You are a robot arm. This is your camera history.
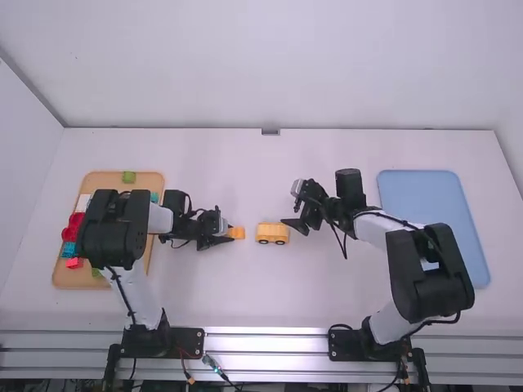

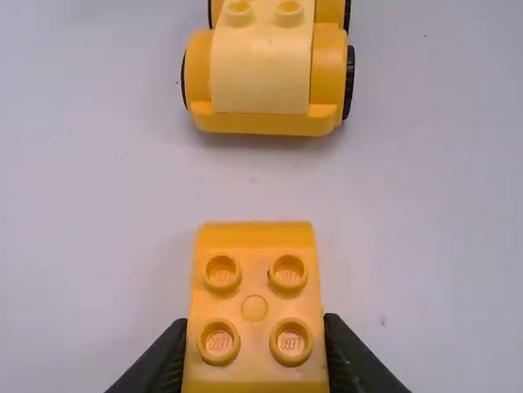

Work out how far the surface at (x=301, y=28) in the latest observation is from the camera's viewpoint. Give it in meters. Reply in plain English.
Maybe 0.12 meters.
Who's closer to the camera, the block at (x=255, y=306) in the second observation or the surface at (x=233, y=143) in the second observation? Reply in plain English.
The block at (x=255, y=306) in the second observation is in front.
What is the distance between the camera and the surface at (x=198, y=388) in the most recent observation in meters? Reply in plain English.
Depth: 0.08 meters.
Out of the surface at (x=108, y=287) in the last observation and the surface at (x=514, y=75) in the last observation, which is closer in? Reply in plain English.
Looks like the surface at (x=108, y=287) in the last observation.
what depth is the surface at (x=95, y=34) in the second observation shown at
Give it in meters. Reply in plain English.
Its depth is about 0.19 meters.
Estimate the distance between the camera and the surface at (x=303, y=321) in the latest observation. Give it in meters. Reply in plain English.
Its depth is about 0.08 meters.
